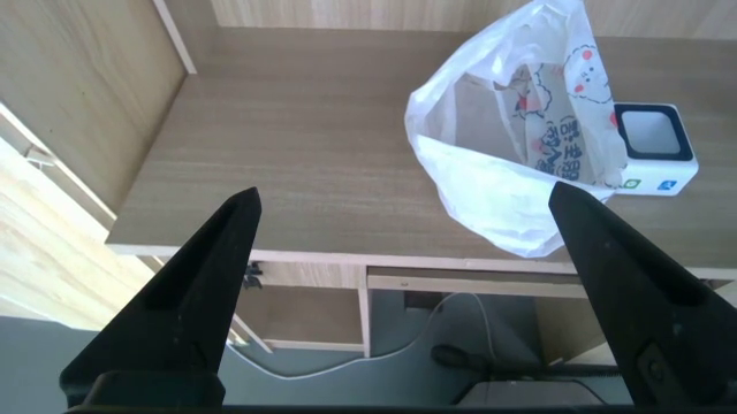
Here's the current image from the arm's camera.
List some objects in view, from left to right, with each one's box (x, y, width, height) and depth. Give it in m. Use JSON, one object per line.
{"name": "white plastic bag", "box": [405, 0, 221, 258], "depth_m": 0.565}
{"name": "white box", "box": [615, 103, 83, 92], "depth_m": 0.459}

